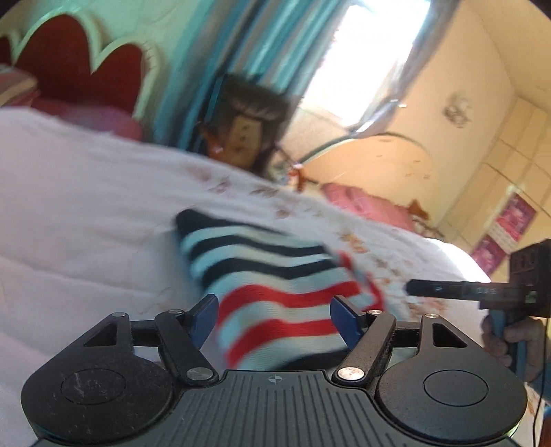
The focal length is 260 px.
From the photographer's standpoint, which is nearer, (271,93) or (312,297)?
(312,297)

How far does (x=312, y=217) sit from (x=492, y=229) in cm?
298.7

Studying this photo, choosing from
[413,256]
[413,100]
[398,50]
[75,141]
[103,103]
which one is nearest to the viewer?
[75,141]

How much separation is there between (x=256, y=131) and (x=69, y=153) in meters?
1.174

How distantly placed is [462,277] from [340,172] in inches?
54.26

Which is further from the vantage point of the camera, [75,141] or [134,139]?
[134,139]

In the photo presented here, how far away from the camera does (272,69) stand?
1235 millimetres

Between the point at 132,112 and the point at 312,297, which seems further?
the point at 132,112

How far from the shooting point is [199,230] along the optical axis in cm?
23.5

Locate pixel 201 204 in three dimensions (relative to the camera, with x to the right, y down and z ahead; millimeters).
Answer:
(-97, -46, 327)

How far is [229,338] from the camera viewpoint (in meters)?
0.167

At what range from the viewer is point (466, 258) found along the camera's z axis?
94.2 cm

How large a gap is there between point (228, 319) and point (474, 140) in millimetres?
3155

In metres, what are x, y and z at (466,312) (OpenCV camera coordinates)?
(0.481, 0.184, 0.505)

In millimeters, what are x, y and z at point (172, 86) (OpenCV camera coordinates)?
(-554, -823, 1130)

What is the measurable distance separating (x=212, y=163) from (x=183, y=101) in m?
1.080

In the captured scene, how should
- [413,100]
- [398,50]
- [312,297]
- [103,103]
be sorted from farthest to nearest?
[413,100], [398,50], [103,103], [312,297]

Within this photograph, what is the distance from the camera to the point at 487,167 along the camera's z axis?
227.4 centimetres

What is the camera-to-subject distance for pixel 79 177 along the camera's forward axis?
9.09 inches

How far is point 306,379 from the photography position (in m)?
0.061

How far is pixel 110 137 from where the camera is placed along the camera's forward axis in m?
0.336

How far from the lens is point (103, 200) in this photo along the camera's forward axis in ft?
0.760

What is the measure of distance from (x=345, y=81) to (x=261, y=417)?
1.900 meters
